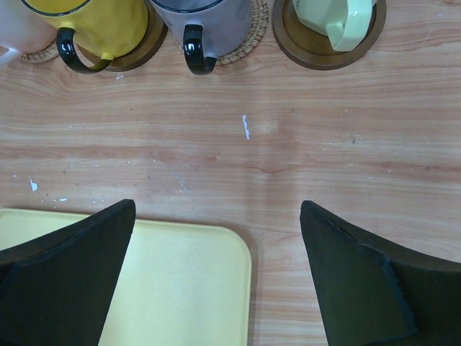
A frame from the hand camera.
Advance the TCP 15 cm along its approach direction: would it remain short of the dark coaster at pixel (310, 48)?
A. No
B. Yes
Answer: B
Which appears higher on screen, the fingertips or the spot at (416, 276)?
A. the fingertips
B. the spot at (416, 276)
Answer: A
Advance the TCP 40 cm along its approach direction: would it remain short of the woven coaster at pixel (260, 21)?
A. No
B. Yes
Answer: A
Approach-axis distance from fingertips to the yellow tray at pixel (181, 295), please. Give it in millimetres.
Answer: 6 mm.
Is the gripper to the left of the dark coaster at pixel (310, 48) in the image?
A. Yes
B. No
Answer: A
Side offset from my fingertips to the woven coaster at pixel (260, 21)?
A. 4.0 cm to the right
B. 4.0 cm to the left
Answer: A
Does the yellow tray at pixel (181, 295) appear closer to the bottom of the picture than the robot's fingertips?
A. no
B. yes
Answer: B
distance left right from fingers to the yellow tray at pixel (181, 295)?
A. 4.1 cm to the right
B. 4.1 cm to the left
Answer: B
